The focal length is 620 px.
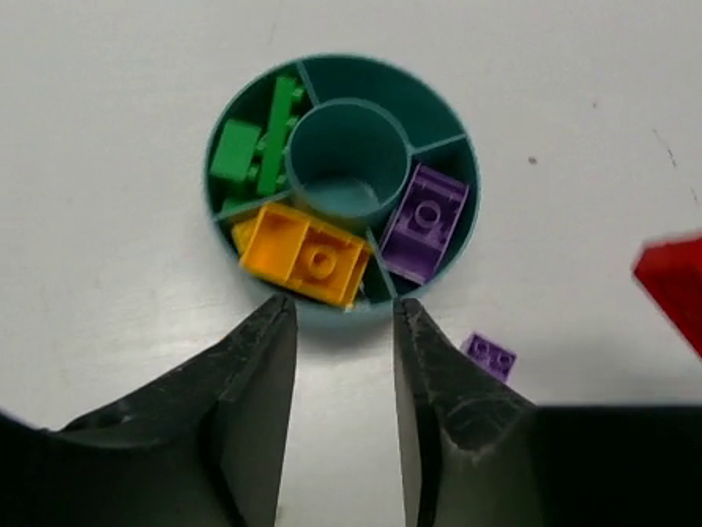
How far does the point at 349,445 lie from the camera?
38.7 centimetres

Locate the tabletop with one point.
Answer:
(62, 93)

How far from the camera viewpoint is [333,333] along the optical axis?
403mm

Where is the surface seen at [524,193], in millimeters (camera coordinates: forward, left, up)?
(442, -125, 51)

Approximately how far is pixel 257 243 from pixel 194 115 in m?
0.18

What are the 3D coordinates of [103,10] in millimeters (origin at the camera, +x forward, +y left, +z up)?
(446, 180, 184)

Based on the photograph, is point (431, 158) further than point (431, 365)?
Yes

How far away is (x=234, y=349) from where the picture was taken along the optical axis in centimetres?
10.6

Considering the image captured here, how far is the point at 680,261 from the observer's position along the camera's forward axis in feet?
0.83

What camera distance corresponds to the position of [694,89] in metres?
0.48

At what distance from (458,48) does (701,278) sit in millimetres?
284

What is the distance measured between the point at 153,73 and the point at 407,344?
390 mm

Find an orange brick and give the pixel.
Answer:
(302, 254)

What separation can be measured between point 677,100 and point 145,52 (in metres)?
0.41

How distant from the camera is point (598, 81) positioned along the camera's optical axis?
473 millimetres

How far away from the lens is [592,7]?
1.610ft

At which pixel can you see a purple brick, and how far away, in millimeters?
(425,220), 337 millimeters

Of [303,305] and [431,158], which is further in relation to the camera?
[431,158]

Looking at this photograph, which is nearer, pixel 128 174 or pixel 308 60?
pixel 308 60

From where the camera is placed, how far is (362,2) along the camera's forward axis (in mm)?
469
